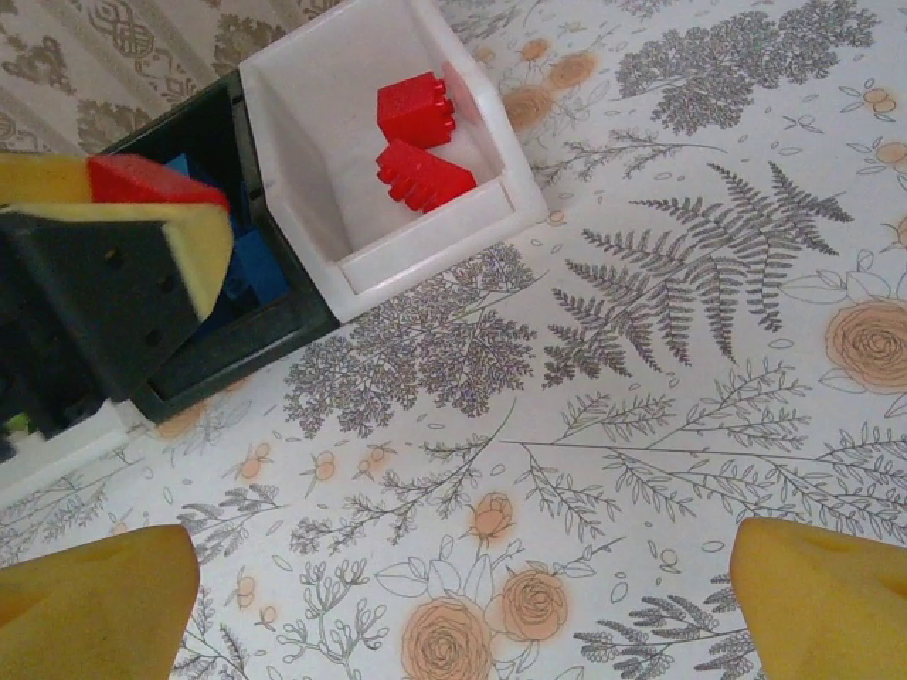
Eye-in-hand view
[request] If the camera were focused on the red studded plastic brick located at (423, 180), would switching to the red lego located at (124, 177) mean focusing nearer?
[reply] Yes
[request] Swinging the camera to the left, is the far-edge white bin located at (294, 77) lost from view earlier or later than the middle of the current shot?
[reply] Later
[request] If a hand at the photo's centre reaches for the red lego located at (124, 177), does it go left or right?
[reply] Left
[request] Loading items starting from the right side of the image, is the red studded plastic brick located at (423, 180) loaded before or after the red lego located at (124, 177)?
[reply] Before
